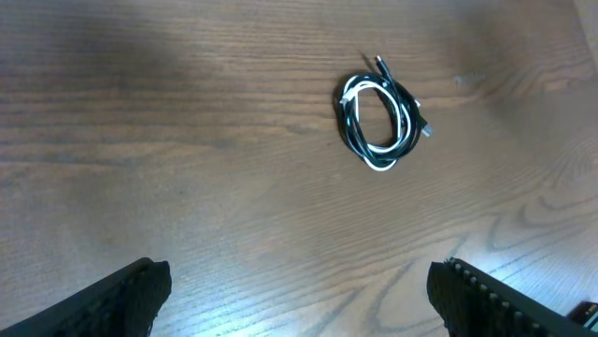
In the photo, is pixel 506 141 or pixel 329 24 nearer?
pixel 329 24

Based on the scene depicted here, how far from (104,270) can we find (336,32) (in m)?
0.353

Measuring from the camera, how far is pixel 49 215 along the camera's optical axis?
22.7 cm

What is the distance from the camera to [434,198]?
410mm

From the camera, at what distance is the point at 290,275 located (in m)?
0.303

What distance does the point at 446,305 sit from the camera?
0.098 m

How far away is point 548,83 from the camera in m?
0.606

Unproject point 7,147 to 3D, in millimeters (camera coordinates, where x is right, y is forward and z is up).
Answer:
(-218, 223, 16)

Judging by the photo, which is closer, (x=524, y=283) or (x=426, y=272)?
(x=426, y=272)

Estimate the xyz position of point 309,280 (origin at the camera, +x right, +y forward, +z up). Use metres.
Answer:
(0.008, 0.311, -0.114)

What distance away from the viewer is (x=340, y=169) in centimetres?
35.0

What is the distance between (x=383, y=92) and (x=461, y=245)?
238 millimetres

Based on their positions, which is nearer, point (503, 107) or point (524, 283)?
point (524, 283)

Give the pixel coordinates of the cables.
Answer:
(382,122)

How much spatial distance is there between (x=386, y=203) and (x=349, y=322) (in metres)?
0.141

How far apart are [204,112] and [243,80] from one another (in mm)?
55

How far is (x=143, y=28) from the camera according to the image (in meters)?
0.279

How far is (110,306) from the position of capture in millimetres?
75
